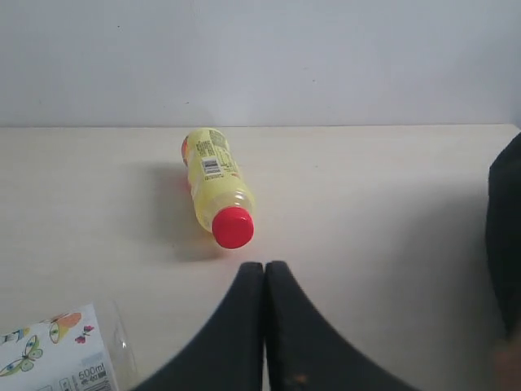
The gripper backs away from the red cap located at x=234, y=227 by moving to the right.
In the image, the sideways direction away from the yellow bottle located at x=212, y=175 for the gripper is right.
